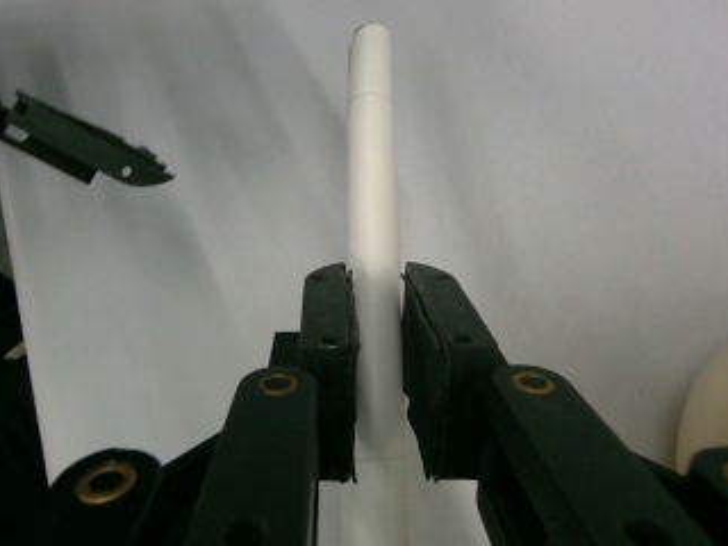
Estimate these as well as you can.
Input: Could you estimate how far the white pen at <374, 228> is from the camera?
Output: 0.096 m
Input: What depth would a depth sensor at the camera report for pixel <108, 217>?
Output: 0.189 m
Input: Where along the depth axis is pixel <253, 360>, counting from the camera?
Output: 0.162 m
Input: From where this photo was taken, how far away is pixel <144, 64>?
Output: 0.215 m
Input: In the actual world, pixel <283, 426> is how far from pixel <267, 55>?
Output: 0.187 m
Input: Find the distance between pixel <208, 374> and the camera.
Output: 0.163 m
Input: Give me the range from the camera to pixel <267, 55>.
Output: 0.206 m
